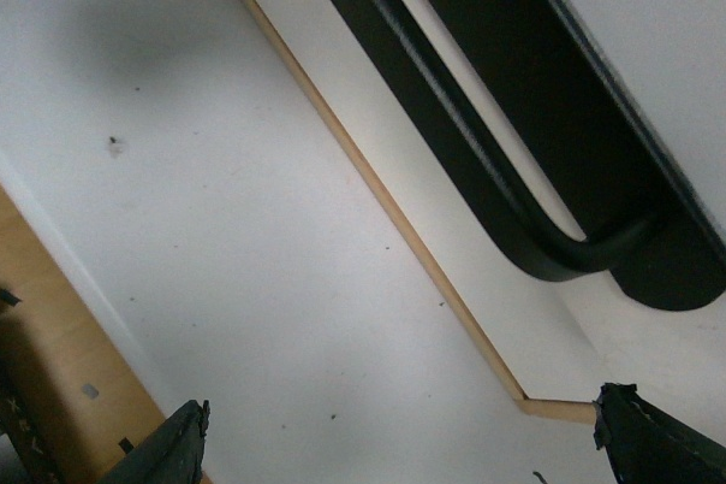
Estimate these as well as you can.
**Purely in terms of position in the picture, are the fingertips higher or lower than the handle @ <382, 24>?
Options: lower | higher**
lower

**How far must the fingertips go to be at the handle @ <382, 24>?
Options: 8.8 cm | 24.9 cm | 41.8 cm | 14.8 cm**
8.8 cm

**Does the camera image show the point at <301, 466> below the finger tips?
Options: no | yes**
yes

